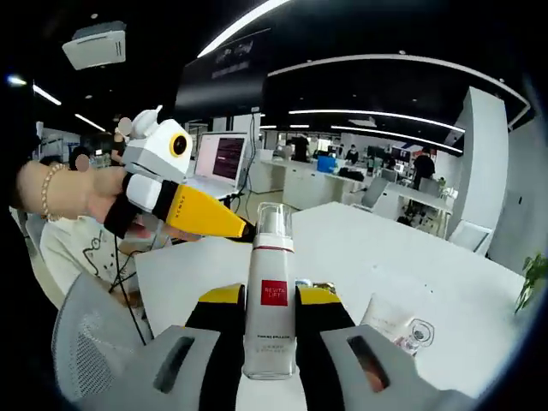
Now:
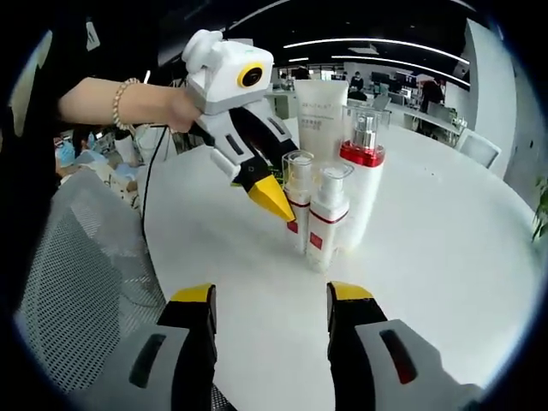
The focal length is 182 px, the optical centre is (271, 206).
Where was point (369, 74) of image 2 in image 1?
[365, 147]
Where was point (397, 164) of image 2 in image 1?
[402, 286]
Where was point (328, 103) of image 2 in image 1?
[394, 323]
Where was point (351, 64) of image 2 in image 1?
[348, 136]
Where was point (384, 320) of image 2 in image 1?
on the gripper
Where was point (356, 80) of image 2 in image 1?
[351, 153]
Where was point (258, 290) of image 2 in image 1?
out of view
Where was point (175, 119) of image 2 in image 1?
moved
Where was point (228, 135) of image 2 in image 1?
moved
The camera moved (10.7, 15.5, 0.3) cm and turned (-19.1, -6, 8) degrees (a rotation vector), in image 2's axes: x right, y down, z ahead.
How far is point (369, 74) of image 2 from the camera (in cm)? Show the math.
Same point in image 1: (365, 147)
Lens distortion: too large to triangulate
Depth by eye ≈ 347.7 cm
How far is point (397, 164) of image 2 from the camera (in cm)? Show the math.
Same point in image 1: (402, 286)
Lens distortion: too large to triangulate
Depth by eye ≈ 38.7 cm
